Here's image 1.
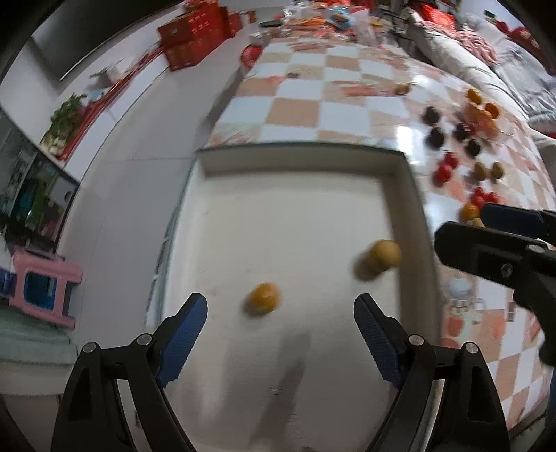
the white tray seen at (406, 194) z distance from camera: 17.9 centimeters
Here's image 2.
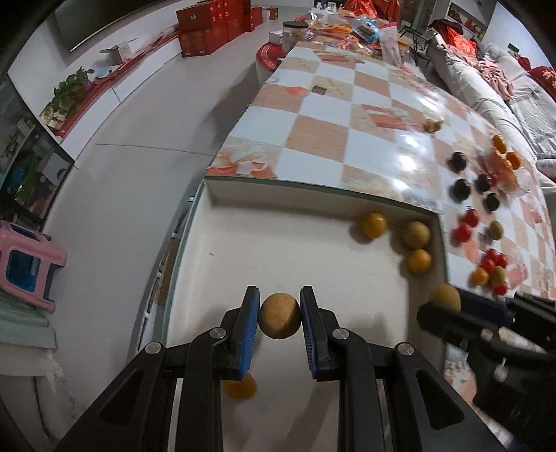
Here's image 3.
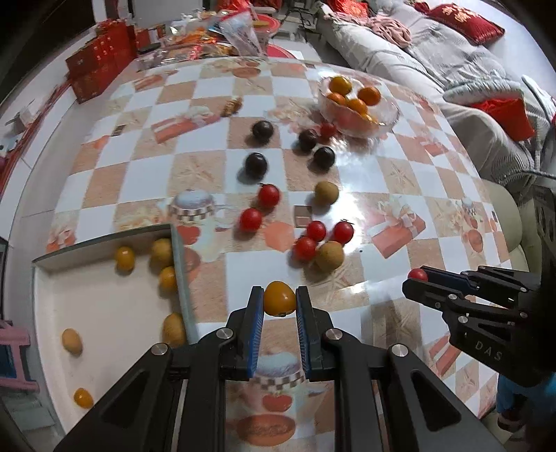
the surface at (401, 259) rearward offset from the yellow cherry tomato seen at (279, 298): 10.0 centimeters
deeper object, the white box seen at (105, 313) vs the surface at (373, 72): the surface at (373, 72)
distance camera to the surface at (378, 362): 6.6 centimeters
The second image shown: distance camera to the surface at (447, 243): 18.4 centimeters
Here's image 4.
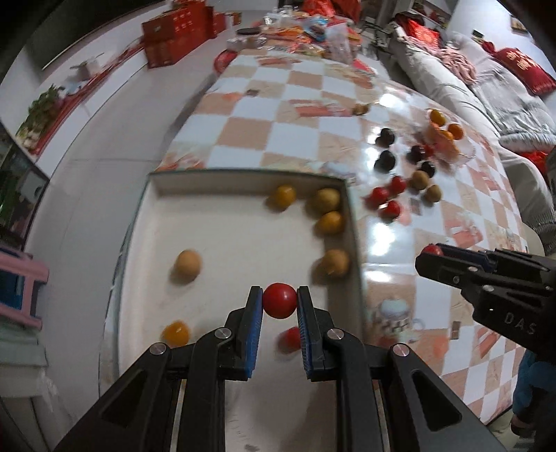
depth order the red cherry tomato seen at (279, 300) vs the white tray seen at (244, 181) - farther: the white tray
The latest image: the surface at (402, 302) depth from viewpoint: 20.0 centimeters
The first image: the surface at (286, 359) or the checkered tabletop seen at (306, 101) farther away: the checkered tabletop seen at (306, 101)
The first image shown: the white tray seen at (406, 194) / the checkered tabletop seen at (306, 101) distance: 18.7 centimeters
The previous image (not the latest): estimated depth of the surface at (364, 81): 34.6 centimeters
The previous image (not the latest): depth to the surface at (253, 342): 7.8 centimeters
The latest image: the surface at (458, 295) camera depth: 20.7 centimeters
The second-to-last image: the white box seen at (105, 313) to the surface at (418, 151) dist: 48.6 centimeters
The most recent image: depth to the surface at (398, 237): 22.9 centimeters
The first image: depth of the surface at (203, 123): 105.8 centimeters
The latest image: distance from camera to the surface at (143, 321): 16.6 centimeters
